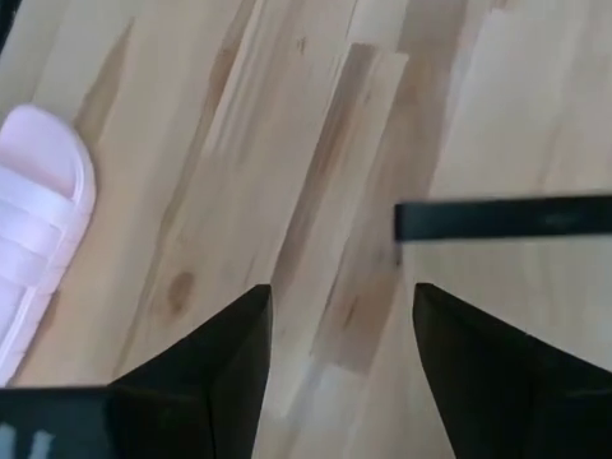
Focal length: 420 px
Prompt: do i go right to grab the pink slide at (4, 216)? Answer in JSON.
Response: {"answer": false}

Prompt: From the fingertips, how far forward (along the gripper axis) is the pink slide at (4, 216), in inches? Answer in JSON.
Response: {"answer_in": 7.2}

